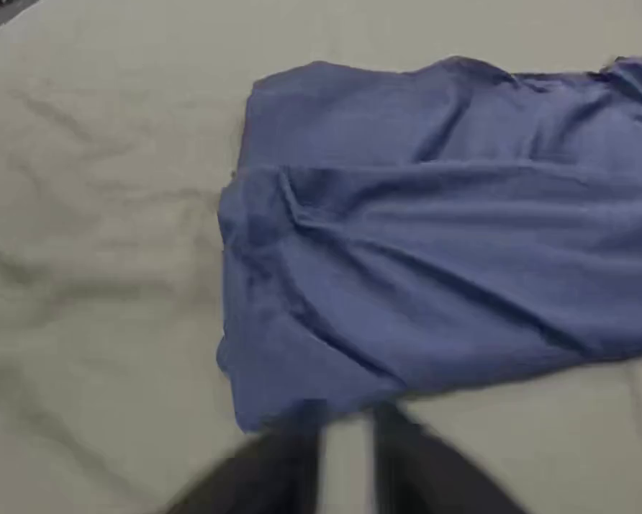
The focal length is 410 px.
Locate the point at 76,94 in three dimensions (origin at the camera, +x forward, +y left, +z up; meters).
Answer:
(0.417, 0.301, 0.191)

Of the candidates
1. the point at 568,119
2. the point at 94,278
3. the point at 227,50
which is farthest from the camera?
the point at 227,50

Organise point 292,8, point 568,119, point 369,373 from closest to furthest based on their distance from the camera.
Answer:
point 369,373 < point 568,119 < point 292,8

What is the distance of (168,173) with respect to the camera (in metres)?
0.31

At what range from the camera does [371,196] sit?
10.89 inches

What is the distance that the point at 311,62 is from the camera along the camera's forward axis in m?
0.39

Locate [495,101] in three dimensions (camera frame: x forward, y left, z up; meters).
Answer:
(0.357, -0.170, 0.152)

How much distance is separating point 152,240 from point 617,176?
1.225 feet

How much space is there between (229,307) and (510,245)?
0.18 m

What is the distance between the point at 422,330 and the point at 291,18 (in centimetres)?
49.6

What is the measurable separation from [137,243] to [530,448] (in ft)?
0.90

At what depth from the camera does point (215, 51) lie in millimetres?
455

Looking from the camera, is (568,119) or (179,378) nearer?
(179,378)

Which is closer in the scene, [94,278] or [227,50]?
[94,278]

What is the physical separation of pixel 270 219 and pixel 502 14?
55.7 cm

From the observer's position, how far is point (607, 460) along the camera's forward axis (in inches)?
6.44

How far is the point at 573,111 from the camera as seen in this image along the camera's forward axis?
0.34 m

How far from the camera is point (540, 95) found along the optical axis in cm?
35.8

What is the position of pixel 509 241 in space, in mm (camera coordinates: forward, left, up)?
(250, -123, 9)

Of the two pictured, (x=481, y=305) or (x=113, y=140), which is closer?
(x=481, y=305)

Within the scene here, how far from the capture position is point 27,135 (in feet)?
1.21

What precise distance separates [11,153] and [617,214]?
1.871ft

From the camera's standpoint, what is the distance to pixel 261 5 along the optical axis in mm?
563
